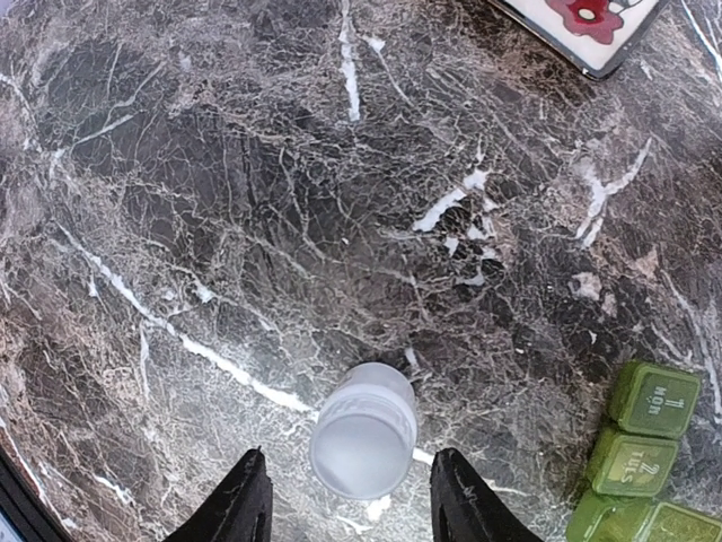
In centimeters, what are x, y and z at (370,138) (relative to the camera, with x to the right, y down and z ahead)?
(0.9, -5.7, 15.7)

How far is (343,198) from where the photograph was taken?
0.16 meters

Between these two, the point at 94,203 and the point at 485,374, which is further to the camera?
the point at 94,203

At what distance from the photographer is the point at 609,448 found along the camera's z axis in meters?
0.12

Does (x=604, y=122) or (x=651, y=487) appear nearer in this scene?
(x=651, y=487)

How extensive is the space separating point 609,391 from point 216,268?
186 millimetres

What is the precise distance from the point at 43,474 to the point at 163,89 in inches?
10.13

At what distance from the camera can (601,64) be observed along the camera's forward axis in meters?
0.13

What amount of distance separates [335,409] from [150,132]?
162 millimetres

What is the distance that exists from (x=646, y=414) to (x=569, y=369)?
0.134 ft

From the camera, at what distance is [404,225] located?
155mm

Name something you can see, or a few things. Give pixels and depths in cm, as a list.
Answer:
- square floral ceramic plate (578, 19): 13.4 cm
- tabletop (226, 203): 16.5 cm
- white bottle (363, 430): 9.8 cm

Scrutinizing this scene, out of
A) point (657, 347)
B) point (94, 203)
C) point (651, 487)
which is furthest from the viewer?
point (94, 203)

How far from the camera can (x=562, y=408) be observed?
145 mm

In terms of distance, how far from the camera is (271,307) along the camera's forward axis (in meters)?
0.16

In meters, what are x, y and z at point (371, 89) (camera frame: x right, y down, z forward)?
(0.009, -0.080, 0.158)

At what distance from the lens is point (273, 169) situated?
162mm

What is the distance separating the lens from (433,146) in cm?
15.4
